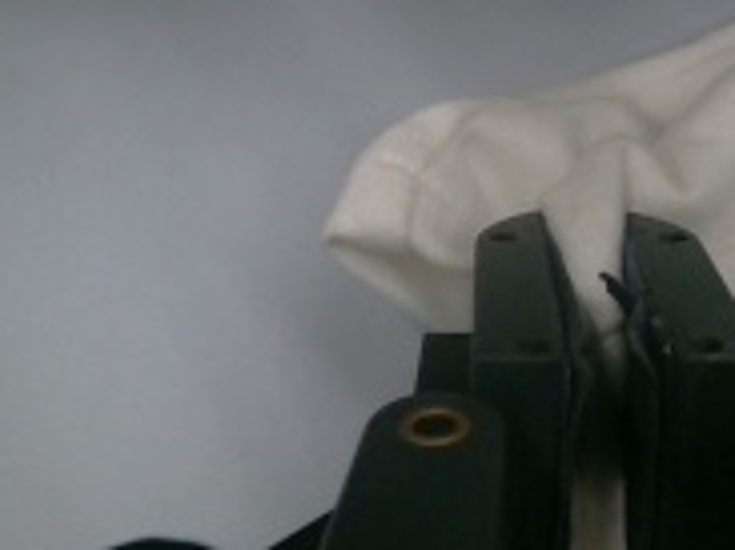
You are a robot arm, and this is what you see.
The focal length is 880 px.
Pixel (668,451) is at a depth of 7 centimeters.
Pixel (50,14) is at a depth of 14 centimeters.
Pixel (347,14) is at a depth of 14 centimeters.
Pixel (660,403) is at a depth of 7 centimeters.
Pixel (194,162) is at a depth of 13 centimeters.
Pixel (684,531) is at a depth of 8 centimeters.
